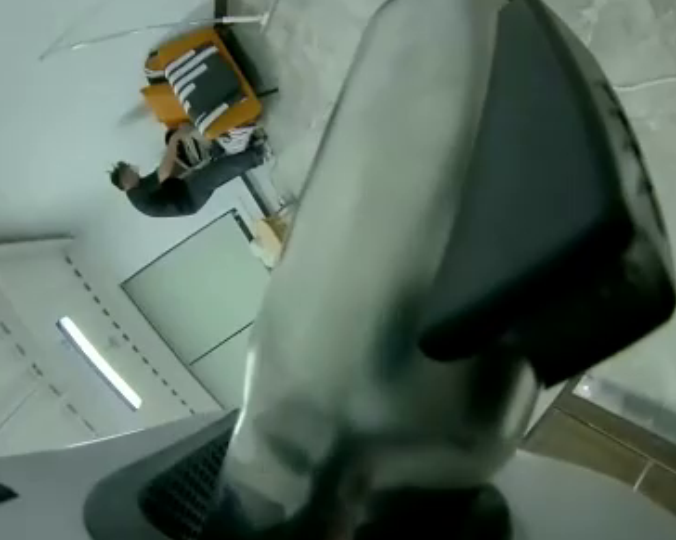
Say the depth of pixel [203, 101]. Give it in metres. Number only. 1.38
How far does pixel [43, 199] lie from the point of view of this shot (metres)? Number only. 1.73
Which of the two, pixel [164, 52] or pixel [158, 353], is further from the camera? pixel [158, 353]
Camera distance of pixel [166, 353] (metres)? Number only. 3.83
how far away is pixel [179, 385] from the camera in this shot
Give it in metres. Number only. 3.91
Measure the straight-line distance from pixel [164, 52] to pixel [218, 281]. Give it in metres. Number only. 3.37
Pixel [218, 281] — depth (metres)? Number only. 4.14
